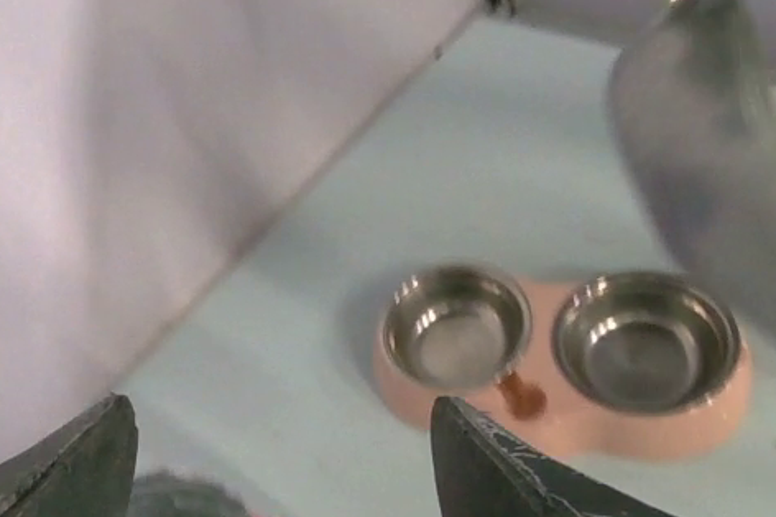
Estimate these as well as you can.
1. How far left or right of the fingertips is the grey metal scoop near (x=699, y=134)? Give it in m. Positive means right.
0.124
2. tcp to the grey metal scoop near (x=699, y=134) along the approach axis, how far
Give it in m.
0.092
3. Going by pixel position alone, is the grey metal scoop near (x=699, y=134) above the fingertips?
yes
